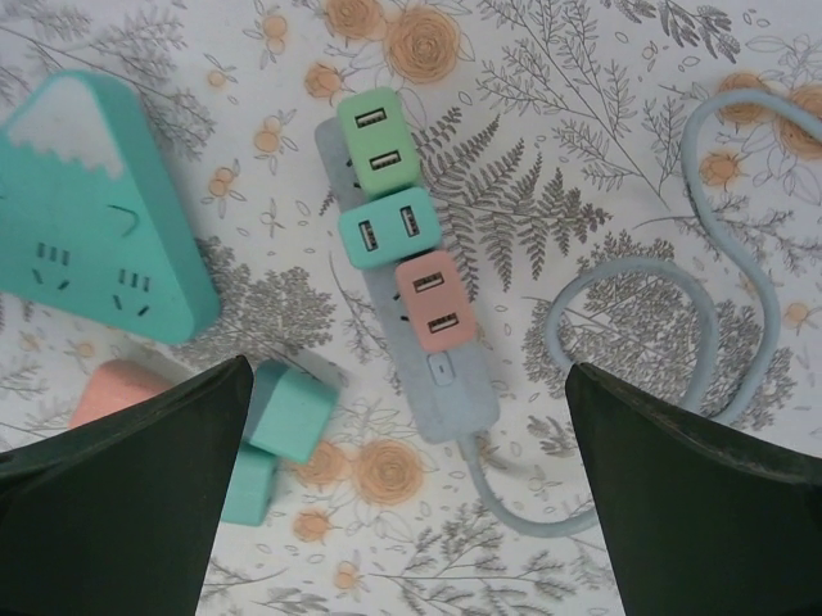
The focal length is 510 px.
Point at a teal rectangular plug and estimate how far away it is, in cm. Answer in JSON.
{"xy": [394, 227], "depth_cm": 20.8}
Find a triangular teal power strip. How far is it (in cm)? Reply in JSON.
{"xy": [98, 247], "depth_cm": 24.4}
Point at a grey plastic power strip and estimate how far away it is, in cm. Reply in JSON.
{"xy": [446, 385], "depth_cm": 25.8}
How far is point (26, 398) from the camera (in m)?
0.289
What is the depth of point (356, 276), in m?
0.282
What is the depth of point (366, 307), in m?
0.283
